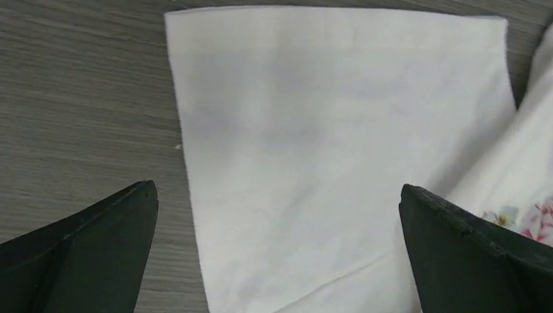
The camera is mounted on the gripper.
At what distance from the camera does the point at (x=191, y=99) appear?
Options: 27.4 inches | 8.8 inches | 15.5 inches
8.8 inches
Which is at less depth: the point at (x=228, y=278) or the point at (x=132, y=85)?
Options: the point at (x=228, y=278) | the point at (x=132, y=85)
the point at (x=132, y=85)
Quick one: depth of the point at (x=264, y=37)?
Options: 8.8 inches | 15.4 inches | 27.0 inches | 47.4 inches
8.8 inches
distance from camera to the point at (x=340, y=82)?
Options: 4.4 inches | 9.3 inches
9.3 inches
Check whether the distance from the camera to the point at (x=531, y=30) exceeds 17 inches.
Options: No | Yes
No
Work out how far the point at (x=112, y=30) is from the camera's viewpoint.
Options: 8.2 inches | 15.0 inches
8.2 inches
